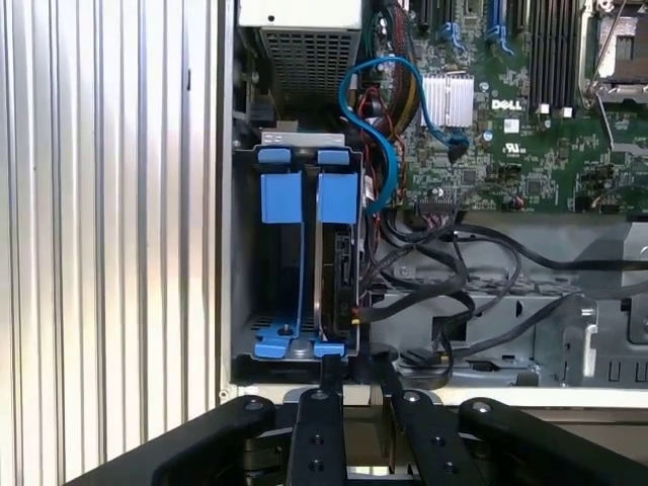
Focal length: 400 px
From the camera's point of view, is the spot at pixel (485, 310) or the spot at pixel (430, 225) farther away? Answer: Probably the spot at pixel (430, 225).
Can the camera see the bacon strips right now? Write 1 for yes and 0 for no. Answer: 0
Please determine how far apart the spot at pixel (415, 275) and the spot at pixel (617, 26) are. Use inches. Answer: My estimate is 10.8 in.
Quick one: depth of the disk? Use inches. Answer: Roughly 8.7 in from the viewpoint.
